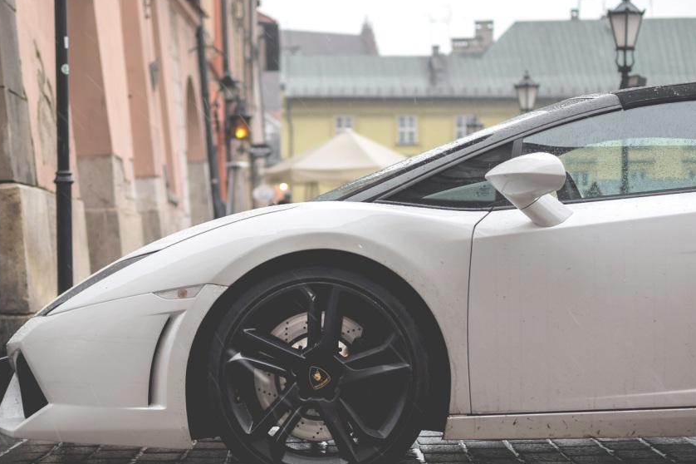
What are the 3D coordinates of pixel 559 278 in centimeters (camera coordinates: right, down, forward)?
(68, 15, 365)

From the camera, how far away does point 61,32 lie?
284 inches

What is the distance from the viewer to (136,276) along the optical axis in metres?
3.79

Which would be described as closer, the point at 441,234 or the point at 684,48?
the point at 441,234

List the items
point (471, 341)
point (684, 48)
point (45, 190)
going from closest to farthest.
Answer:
point (471, 341) → point (45, 190) → point (684, 48)

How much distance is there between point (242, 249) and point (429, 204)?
0.65 metres

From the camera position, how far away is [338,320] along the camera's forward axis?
3.65 metres

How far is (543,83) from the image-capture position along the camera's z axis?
6810 cm

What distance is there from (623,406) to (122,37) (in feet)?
41.0

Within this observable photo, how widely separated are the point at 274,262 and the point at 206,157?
2005 centimetres

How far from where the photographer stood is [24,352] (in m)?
3.80

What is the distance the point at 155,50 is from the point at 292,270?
1476 centimetres

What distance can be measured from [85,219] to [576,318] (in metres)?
7.82

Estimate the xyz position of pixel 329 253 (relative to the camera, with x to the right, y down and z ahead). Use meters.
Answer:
(-0.06, 0.07, 3.71)

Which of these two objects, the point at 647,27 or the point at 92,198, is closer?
the point at 92,198

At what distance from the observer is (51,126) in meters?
9.05

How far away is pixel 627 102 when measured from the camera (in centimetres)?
393

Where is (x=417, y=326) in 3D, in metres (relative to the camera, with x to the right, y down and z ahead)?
(0.22, 0.31, 3.67)

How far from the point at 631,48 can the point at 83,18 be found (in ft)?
21.3

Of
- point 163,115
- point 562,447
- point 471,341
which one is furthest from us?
point 163,115

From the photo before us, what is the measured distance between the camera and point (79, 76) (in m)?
12.3

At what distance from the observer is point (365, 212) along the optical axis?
148 inches

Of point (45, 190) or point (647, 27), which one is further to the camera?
point (647, 27)
